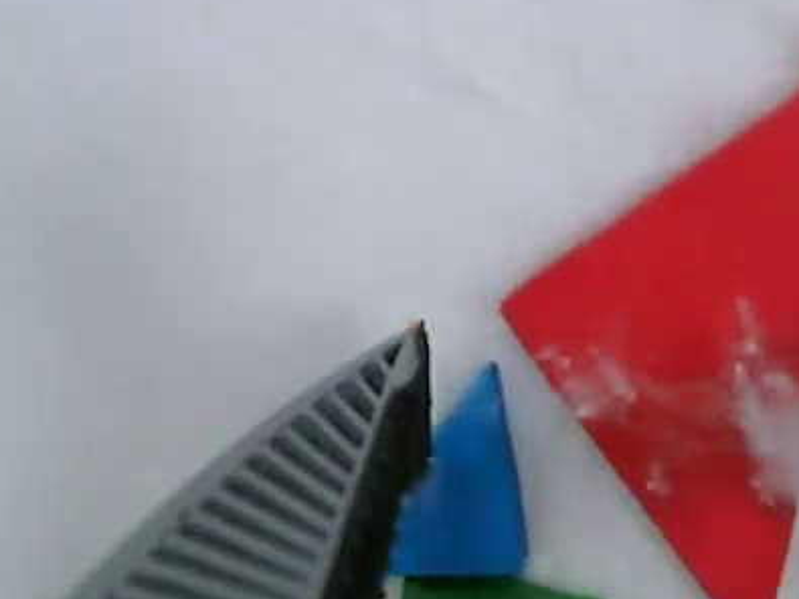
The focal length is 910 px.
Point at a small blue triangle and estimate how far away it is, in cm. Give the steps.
Location: (462, 490)
Edges: (459, 399), (459, 577)
Size in the image = 577 - 399 = 178 px
True size ≈ 3.1 cm
Depth = focal length * true size / size in the image = 910 * 3.1 / 178 = 15.8 cm
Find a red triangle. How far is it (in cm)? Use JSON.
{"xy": [729, 300], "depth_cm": 15.4}
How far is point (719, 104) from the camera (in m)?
0.151
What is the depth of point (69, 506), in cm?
19.1
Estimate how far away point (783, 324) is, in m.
0.153
